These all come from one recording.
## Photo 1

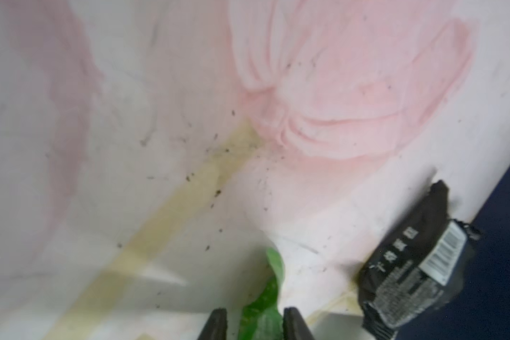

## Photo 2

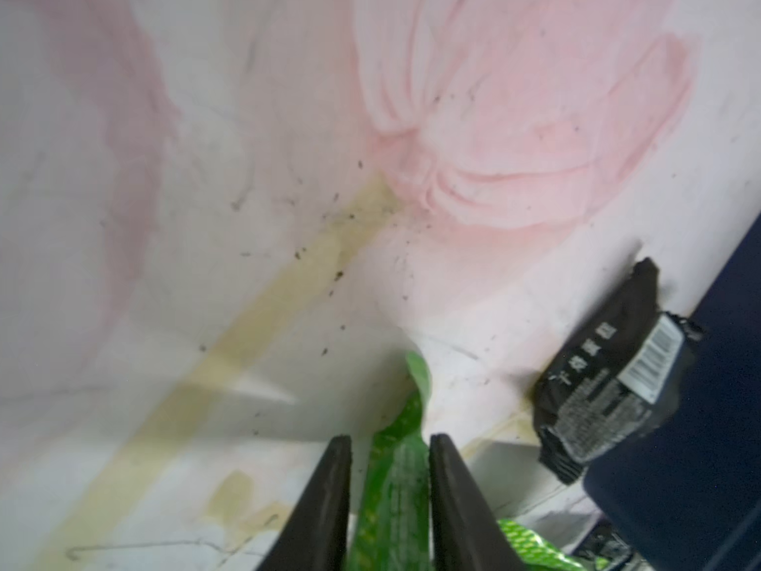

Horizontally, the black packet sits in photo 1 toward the right.
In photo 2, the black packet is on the right.
